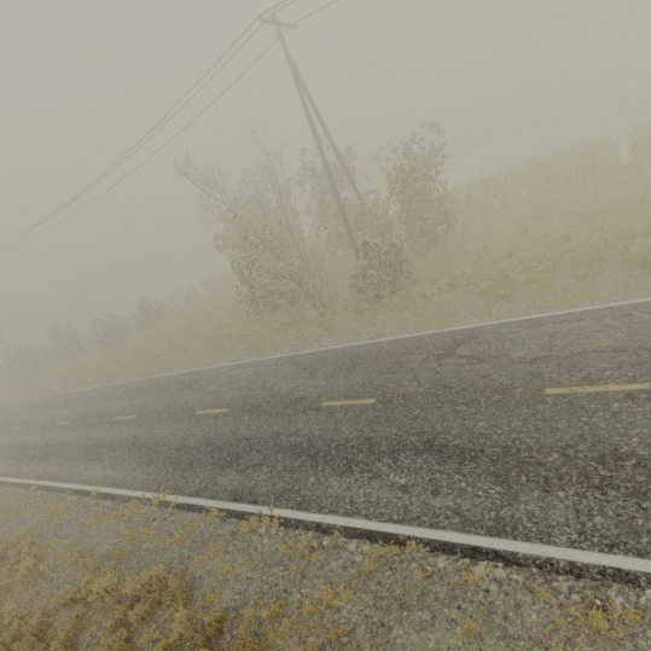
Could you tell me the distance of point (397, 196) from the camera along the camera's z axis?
19089mm

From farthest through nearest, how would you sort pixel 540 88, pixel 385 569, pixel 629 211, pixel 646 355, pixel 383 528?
pixel 540 88
pixel 629 211
pixel 646 355
pixel 383 528
pixel 385 569

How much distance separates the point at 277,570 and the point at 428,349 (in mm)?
7401

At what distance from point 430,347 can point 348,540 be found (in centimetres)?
650

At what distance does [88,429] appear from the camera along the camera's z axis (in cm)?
1773

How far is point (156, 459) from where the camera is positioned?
1273 centimetres

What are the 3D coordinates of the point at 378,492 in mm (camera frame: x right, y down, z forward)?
(1097, 3478, 7848)

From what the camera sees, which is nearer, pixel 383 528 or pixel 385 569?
pixel 385 569

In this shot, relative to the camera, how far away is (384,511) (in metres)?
7.40

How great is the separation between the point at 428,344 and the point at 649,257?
6.63 meters

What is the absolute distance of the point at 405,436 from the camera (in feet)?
29.2

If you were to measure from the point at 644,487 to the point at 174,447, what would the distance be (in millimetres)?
12411

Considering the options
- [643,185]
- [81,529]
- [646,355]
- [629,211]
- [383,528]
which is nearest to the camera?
[383,528]

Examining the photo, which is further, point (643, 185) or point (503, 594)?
point (643, 185)

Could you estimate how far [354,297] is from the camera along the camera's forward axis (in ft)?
62.3

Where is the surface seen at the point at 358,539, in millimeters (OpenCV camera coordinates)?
(625, 4147, 7241)

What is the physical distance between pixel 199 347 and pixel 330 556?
1703cm

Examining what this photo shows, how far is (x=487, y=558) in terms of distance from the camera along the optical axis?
600 centimetres

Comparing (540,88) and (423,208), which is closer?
(423,208)

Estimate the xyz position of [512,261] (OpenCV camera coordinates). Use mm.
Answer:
(7023, -2361, 14850)

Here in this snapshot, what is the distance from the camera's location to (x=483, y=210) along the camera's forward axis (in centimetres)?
2294

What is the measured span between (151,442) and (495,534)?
12.1 metres

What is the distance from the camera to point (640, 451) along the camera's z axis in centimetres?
640
